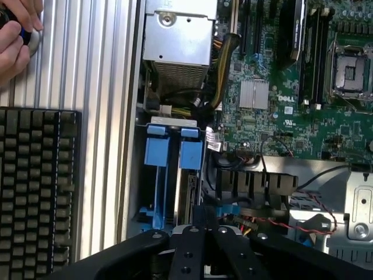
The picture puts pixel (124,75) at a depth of 15.1 in.
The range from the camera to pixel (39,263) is 13.7 in.
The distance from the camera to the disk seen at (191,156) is 8.8 in.
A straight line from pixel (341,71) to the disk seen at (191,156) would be 12.3 in long.
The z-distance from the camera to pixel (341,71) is 14.4 in.
